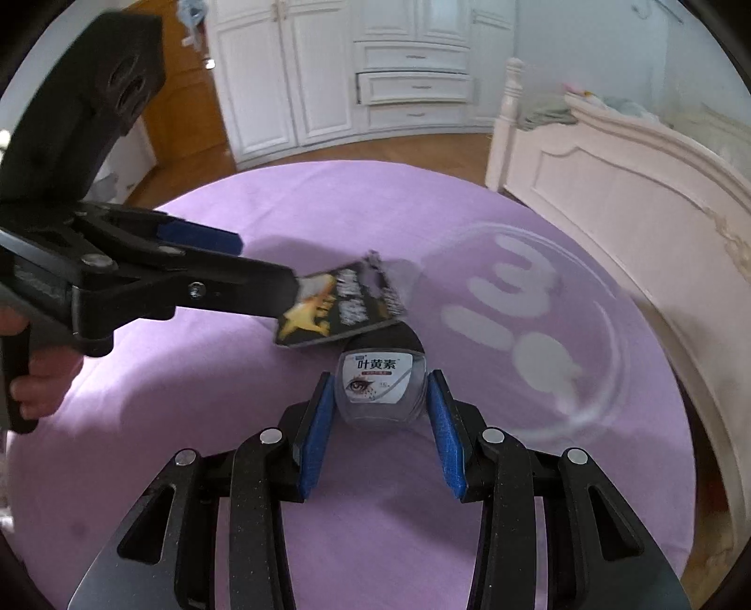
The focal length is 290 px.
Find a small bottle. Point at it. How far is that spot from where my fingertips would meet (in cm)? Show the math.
Where the fingertips would meet: at (379, 392), depth ≈ 12.9 cm
Small bottle: at (381, 371), depth ≈ 11.8 cm
Ahead = object depth - fingertip depth = 11.8 - 12.9 = -1.1 cm
Right of the fingertips ≈ 0.1 cm
Down from the fingertips ≈ -1.2 cm
Total distance = √(ahead² + right² + down²) = √((-1.1)² + 0.1² + (-1.2)²) = 1.6 cm
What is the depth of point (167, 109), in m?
1.76
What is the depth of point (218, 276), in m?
0.08
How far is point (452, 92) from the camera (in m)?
1.67
